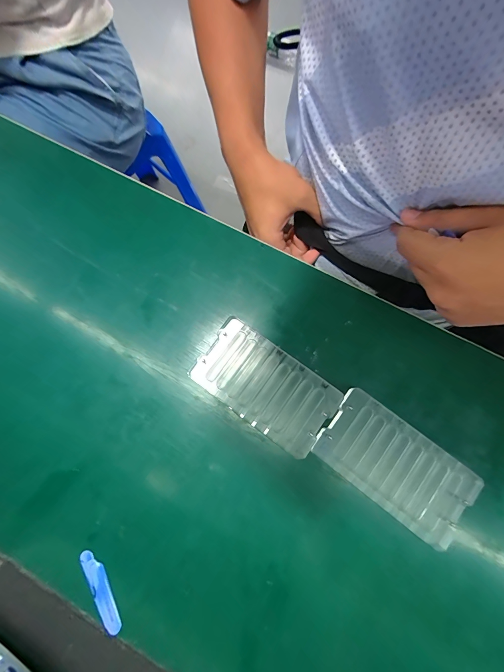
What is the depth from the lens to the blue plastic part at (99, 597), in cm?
23.2
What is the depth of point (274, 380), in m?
0.253
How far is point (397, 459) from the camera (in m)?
0.238
